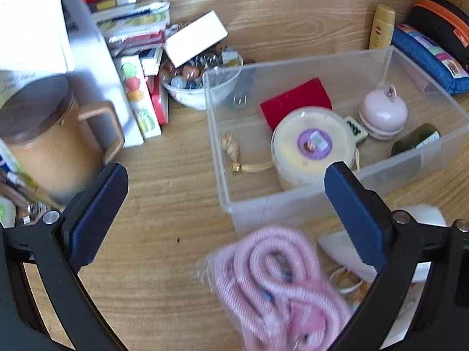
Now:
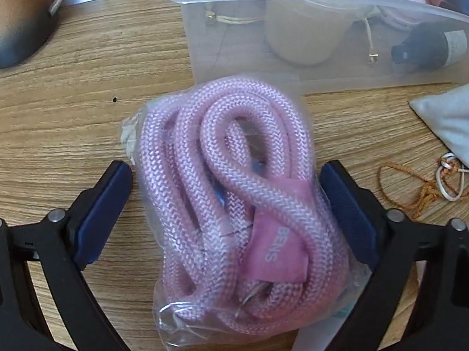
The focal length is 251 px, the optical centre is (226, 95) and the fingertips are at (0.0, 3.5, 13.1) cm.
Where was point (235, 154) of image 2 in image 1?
[274, 275]
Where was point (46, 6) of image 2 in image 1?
[101, 160]
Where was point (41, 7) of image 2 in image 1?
[98, 163]
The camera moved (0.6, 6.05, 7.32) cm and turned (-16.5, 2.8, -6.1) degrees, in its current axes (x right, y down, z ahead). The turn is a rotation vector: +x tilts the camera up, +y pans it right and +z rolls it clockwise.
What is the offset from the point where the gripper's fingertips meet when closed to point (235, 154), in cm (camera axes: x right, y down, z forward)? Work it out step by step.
Match in image 1: (274, 275)
Lens distortion: too large to triangulate
Depth by eye ≈ 9.6 cm
Right of the camera = (x - centre x) * depth / focal length = (235 - 226) * 9.6 / 251 = 0.3 cm
Down from the camera = (y - centre y) * depth / focal length = (154 - 95) * 9.6 / 251 = 2.3 cm
Offset = (right, down, depth) - fingertips = (0.3, 2.3, 9.6) - (0.0, 3.5, 13.1) = (0.3, -1.2, -3.5) cm
Between the fingers? no
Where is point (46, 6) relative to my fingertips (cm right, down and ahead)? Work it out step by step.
Match in image 1: (101, 160)
Lens distortion: too large to triangulate
Depth by eye ≈ 16.1 cm
Right of the camera ≈ -15.2 cm
Down from the camera ≈ -7.5 cm
Offset = (right, down, depth) - fingertips = (-15.2, -7.5, 16.1) - (0.0, 3.5, 13.1) = (-15.2, -11.0, 3.0) cm
Between the fingers? no
